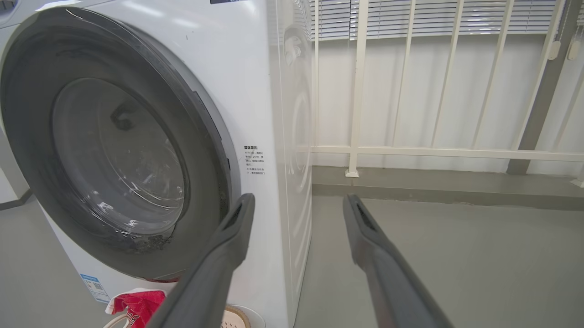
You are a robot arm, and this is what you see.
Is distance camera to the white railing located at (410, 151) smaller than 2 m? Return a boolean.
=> true
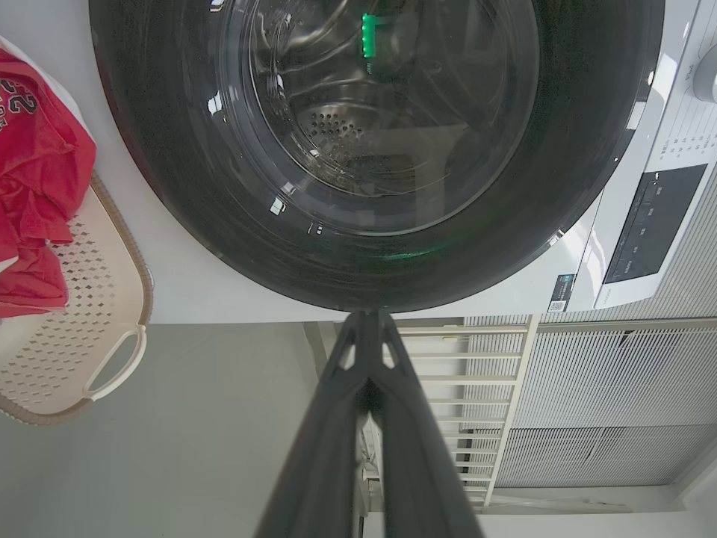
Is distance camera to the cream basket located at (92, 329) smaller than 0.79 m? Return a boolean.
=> true
